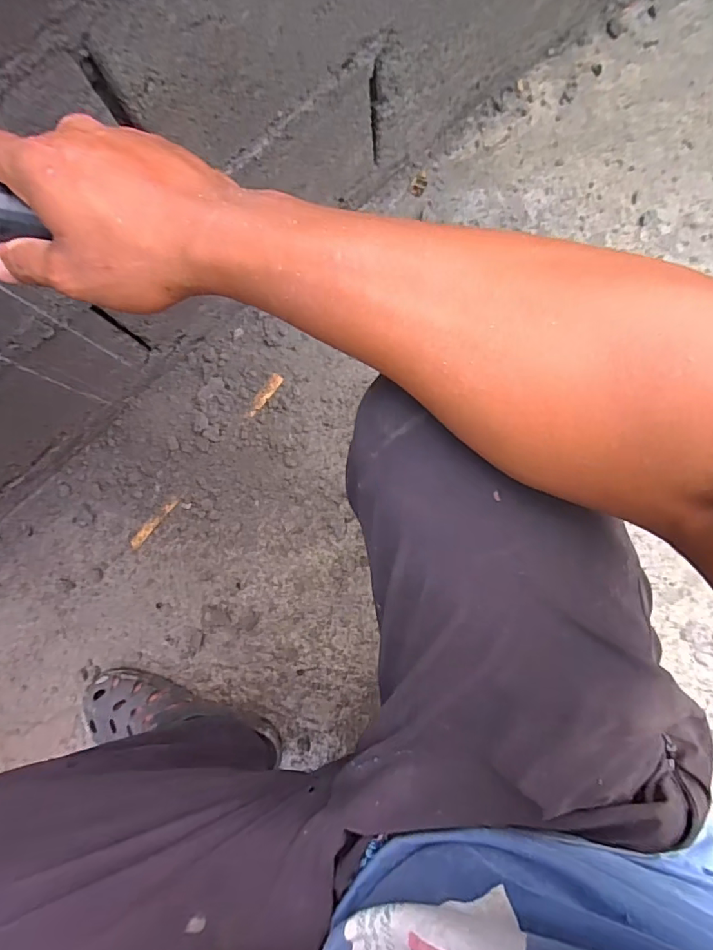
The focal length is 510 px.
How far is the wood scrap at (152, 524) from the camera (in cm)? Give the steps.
Edges: (177, 499), (131, 549)
Real size: about 10.3 cm
Size in the image = sqrt((177 - 131)^2 + (549 - 499)^2) = 68 px
Distance = focal length * real size / size in the image = 510 * 10.3 / 68 = 77.2 cm
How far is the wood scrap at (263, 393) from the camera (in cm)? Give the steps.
Edges: (280, 375), (247, 417)
Real size: about 8.1 cm
Size in the image = sqrt((280 - 247)^2 + (417 - 375)^2) = 53 px
Distance = focal length * real size / size in the image = 510 * 8.1 / 53 = 77.9 cm
